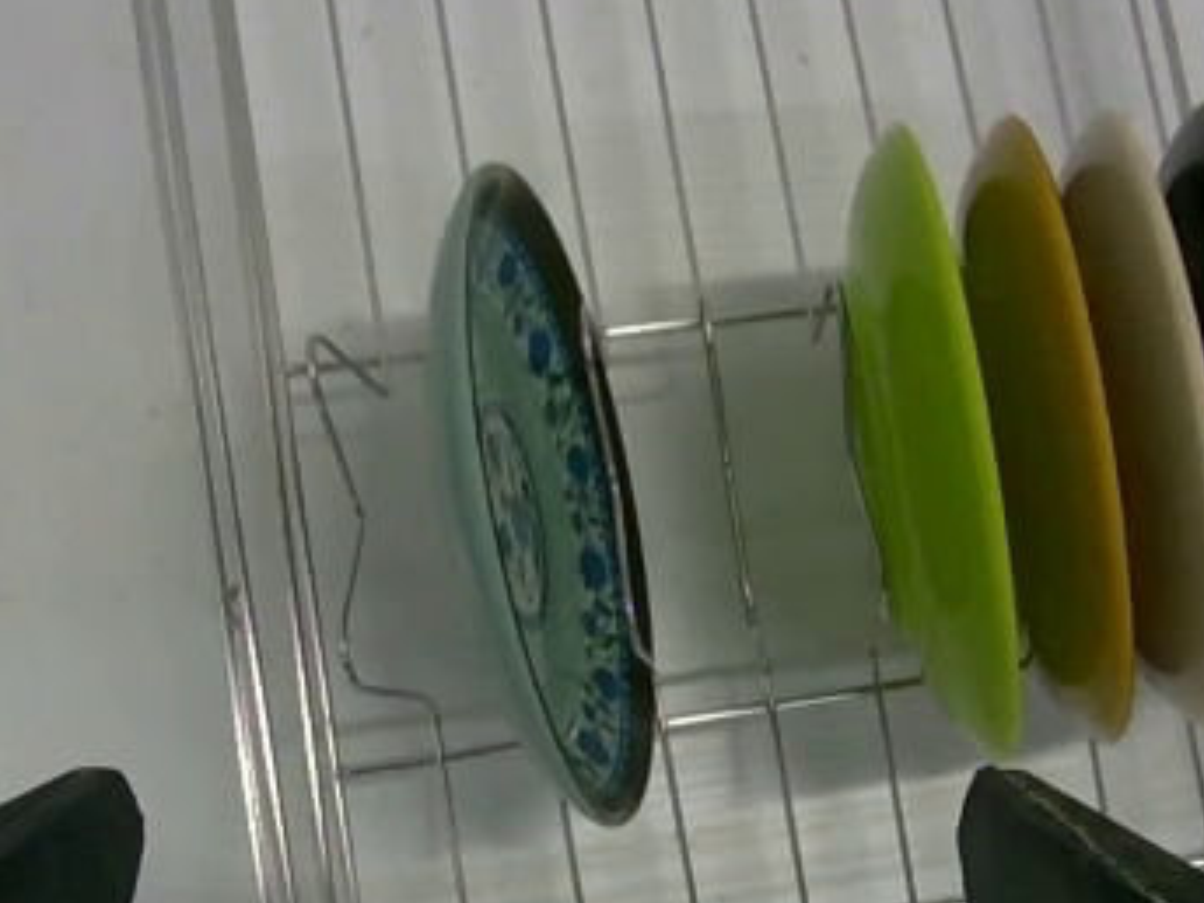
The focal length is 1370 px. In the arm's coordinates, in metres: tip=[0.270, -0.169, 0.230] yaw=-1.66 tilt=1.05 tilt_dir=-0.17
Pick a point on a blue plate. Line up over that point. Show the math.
Blue plate: pixel (519, 383)
Going straight down, the gripper lands at: (460, 837)
Gap right in the picture ≈ 0.010 m
Gap up in the picture ≈ 0.109 m
Picture right, in the arm's axes = (cos(yaw), sin(yaw)) = (cos(-1.66), sin(-1.66)) = (-0.089, -0.996)
Picture up, in the arm's axes = (-sin(yaw), cos(yaw)) = (0.996, -0.089)
Move = gap right × picture right + gap up × picture up = 0.010 × (-0.089, -0.996) + 0.109 × (0.996, -0.089) = (0.108, -0.020) m
Target = tip + move = (0.270, -0.169) + (0.108, -0.020) = (0.378, -0.189) m
Length of the move = √(0.108² + (-0.020)²) = 0.110 m
Lined up before moving (within 0.02 m)? 0.110 ≥ 0.02, so no
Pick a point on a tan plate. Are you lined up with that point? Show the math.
Tan plate: pixel (1118, 211)
Going straight down, the gripper lands at: (460, 837)
Gap right in the picture ≈ 0.128 m
Gap up in the picture ≈ 0.126 m
Picture right, in the arm's axes = (cos(yaw), sin(yaw)) = (cos(-1.66), sin(-1.66)) = (-0.089, -0.996)
Picture up, in the arm's axes = (-sin(yaw), cos(yaw)) = (0.996, -0.089)
Move = gap right × picture right + gap up × picture up = 0.128 × (-0.089, -0.996) + 0.126 × (0.996, -0.089) = (0.114, -0.139) m
Target = tip + move = (0.270, -0.169) + (0.114, -0.139) = (0.384, -0.308) m
Length of the move = √(0.114² + (-0.139)²) = 0.180 m
Lined up (within 0.02 m)? 0.180 ≥ 0.02, so no
